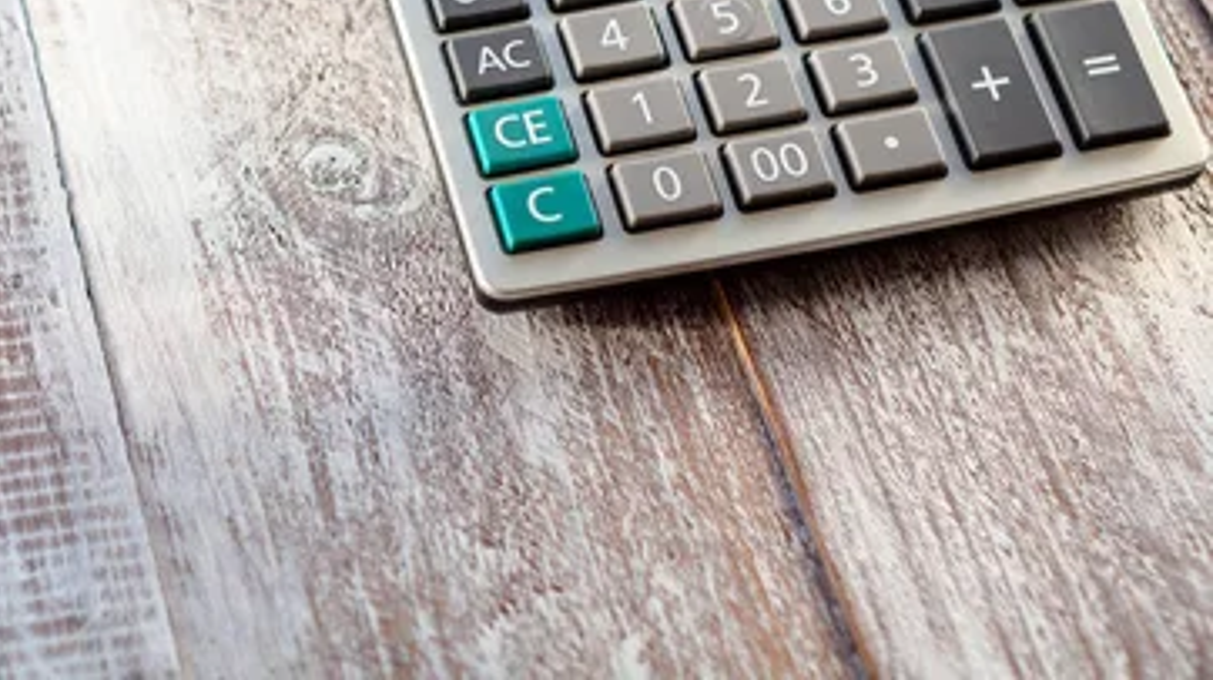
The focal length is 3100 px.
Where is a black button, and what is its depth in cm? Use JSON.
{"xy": [1097, 75], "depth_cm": 51.8}
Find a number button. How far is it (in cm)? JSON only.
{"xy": [779, 172], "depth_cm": 50.7}
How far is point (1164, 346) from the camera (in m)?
0.51
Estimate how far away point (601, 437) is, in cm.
50.5
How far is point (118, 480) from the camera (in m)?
0.50
